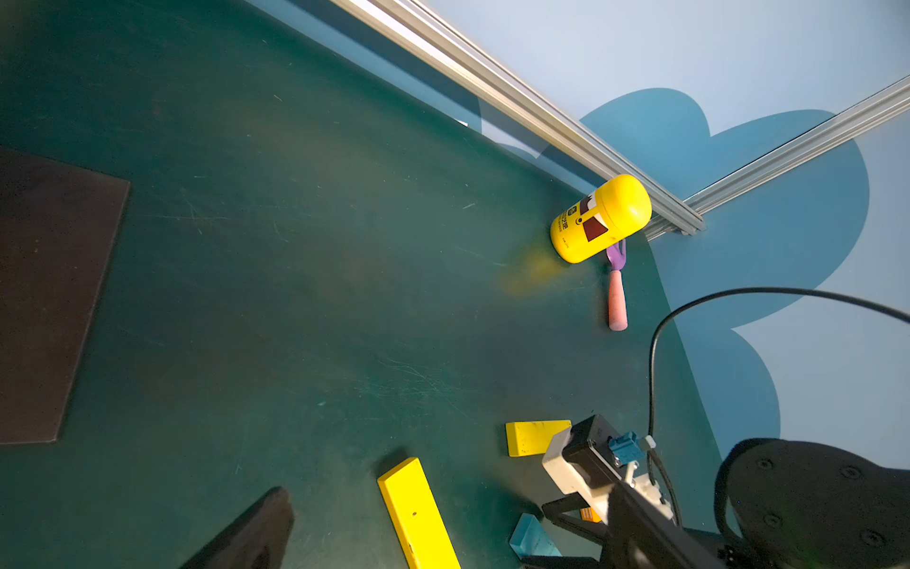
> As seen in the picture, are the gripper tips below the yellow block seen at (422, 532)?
no
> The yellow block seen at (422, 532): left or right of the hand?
left
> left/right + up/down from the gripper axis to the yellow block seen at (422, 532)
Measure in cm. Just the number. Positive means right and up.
-1.9, -14.2
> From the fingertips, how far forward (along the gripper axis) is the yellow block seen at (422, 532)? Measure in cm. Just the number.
6.6
